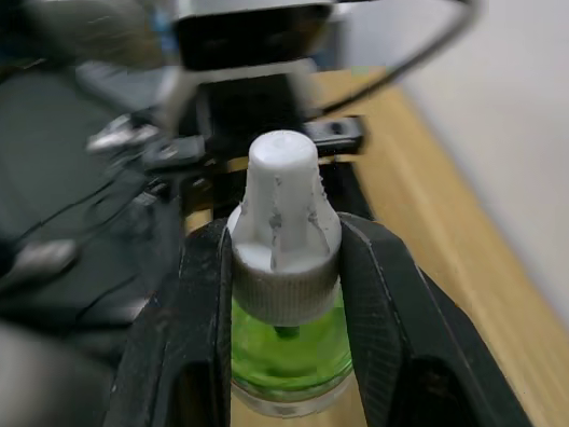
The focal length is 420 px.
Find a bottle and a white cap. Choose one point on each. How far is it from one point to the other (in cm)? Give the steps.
Bottle: at (292, 367), depth: about 10.4 cm
White cap: at (285, 226), depth: about 8.3 cm
Difference across the image: about 3.7 cm
Depth difference = 10.4 - 8.3 = 2.1 cm
Total distance = sqrt(difference across the image^2 + depth difference^2) = sqrt(3.7^2 + 2.1^2) = 4.3 cm
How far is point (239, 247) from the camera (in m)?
0.09
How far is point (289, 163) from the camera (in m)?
0.08
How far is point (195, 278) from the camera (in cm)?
7.3
